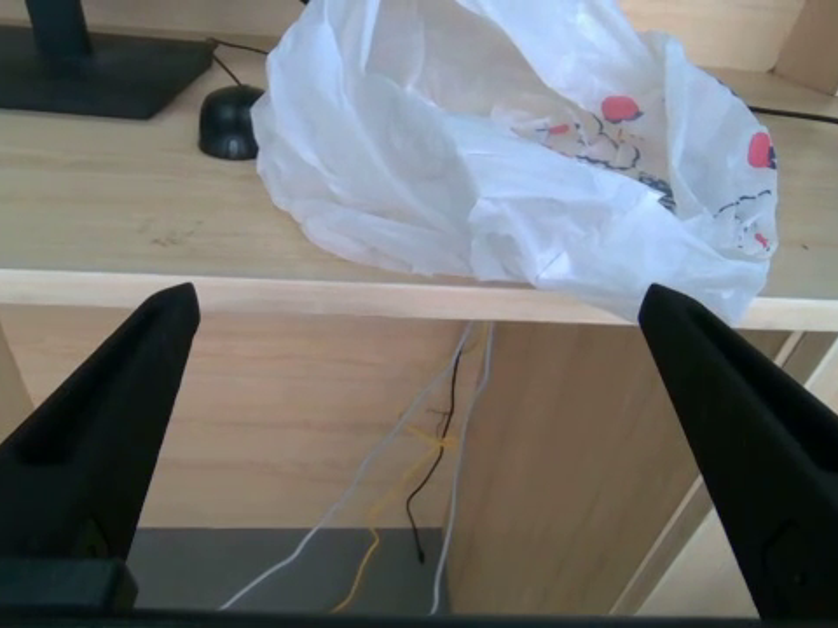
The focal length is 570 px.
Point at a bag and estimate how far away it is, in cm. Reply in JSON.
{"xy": [524, 157], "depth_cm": 17.8}
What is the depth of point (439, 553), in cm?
112.4
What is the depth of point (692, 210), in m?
0.273
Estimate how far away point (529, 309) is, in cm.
26.4
